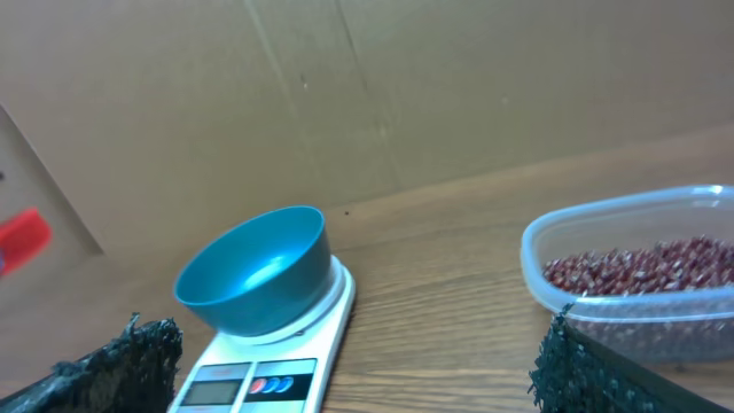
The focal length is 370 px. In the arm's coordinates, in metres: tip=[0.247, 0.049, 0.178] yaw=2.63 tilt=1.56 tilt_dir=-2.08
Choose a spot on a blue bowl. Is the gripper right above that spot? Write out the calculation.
Blue bowl: at (254, 256)
Where the gripper would land: below the picture
Error right in the picture ≈ -0.189 m
Error up in the picture ≈ 0.319 m
Picture right, in the arm's axes = (cos(yaw), sin(yaw)) = (cos(2.63), sin(2.63)) = (-0.872, 0.490)
Picture up, in the arm's axes = (-sin(yaw), cos(yaw)) = (-0.490, -0.872)
Move = error right * picture right + error up * picture up = -0.189 * (-0.872, 0.490) + 0.319 * (-0.490, -0.872) = (0.008, -0.371) m
Target = tip + move = (0.247, 0.049) + (0.008, -0.371) = (0.255, -0.322) m
Length of the move = sqrt(0.008^2 + (-0.371)^2) = 0.371 m
Lined up (within 0.02 m)? 0.371 >= 0.02, so no
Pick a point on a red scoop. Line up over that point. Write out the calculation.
Red scoop: at (24, 230)
Where the gripper would land: below the picture
Error right in the picture ≈ -0.266 m
Error up in the picture ≈ 0.173 m
Picture right, in the arm's axes = (cos(yaw), sin(yaw)) = (cos(2.63), sin(2.63)) = (-0.872, 0.490)
Picture up, in the arm's axes = (-sin(yaw), cos(yaw)) = (-0.490, -0.872)
Move = error right * picture right + error up * picture up = -0.266 * (-0.872, 0.490) + 0.173 * (-0.490, -0.872) = (0.147, -0.281) m
Target = tip + move = (0.247, 0.049) + (0.147, -0.281) = (0.394, -0.232) m
Length of the move = sqrt(0.147^2 + (-0.281)^2) = 0.317 m
Lined up before moving (within 0.02 m)? 0.317 >= 0.02, so no
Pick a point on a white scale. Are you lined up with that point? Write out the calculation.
White scale: at (258, 374)
Where the gripper would land: below the picture
Error right in the picture ≈ -0.163 m
Error up in the picture ≈ 0.171 m
Picture right, in the arm's axes = (cos(yaw), sin(yaw)) = (cos(2.63), sin(2.63)) = (-0.872, 0.490)
Picture up, in the arm's axes = (-sin(yaw), cos(yaw)) = (-0.490, -0.872)
Move = error right * picture right + error up * picture up = -0.163 * (-0.872, 0.490) + 0.171 * (-0.490, -0.872) = (0.058, -0.229) m
Target = tip + move = (0.247, 0.049) + (0.058, -0.229) = (0.305, -0.180) m
Length of the move = sqrt(0.058^2 + (-0.229)^2) = 0.236 m
Lined up (within 0.02 m)? 0.236 >= 0.02, so no
